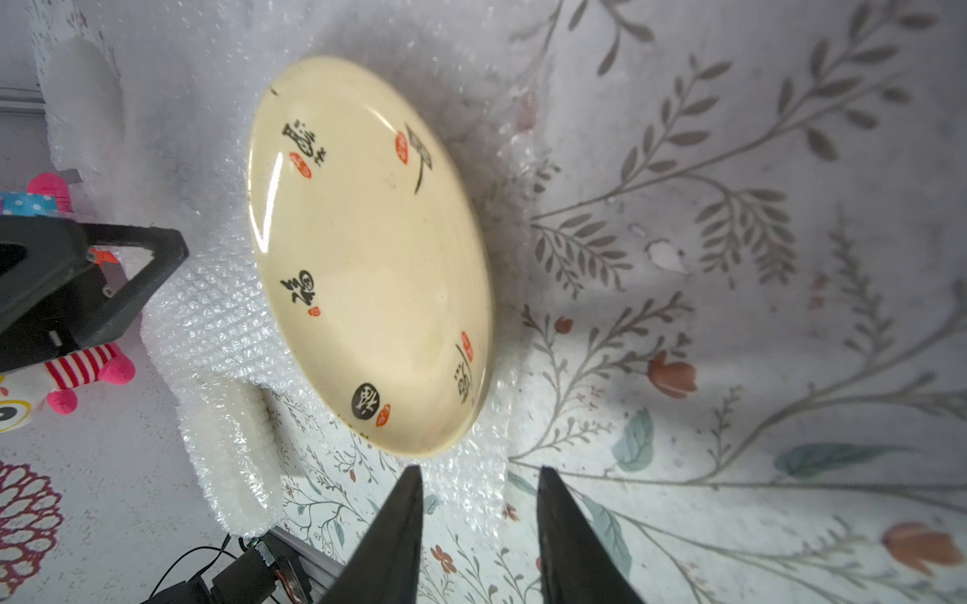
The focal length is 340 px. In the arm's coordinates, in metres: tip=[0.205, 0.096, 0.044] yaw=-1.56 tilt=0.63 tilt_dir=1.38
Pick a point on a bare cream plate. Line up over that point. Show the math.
Bare cream plate: pixel (366, 250)
Spot straight below the gripper: (544, 411)
Gap right in the picture ≈ -0.078 m
Gap up in the picture ≈ 0.049 m
Picture right, in the arm's axes = (cos(yaw), sin(yaw)) = (cos(-1.56), sin(-1.56)) = (0.011, -1.000)
Picture up, in the arm's axes = (-sin(yaw), cos(yaw)) = (1.000, 0.011)
Move = gap right × picture right + gap up × picture up = -0.078 × (0.011, -1.000) + 0.049 × (1.000, 0.011) = (0.048, 0.079) m
Goal = tip + move = (0.205, 0.096) + (0.048, 0.079) = (0.253, 0.175) m
Length of the move = √(0.048² + 0.079²) = 0.092 m
Lined up already (within 0.02 m)? 0.092 ≥ 0.02, so no
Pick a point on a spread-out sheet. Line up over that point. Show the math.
Spread-out sheet: pixel (210, 323)
Spot straight below the gripper: (544, 411)
Gap right in the picture ≈ -0.266 m
Gap up in the picture ≈ -0.027 m, after correcting for the viewing angle (in raw pixels, the point is above the landing spot)
Picture right, in the arm's axes = (cos(yaw), sin(yaw)) = (cos(-1.56), sin(-1.56)) = (0.011, -1.000)
Picture up, in the arm's axes = (-sin(yaw), cos(yaw)) = (1.000, 0.011)
Move = gap right × picture right + gap up × picture up = -0.266 × (0.011, -1.000) + (-0.027) × (1.000, 0.011) = (-0.030, 0.266) m
Goal = tip + move = (0.205, 0.096) + (-0.030, 0.266) = (0.175, 0.362) m
Length of the move = √((-0.030)² + 0.266²) = 0.268 m
Lined up already (within 0.02 m)? 0.268 ≥ 0.02, so no
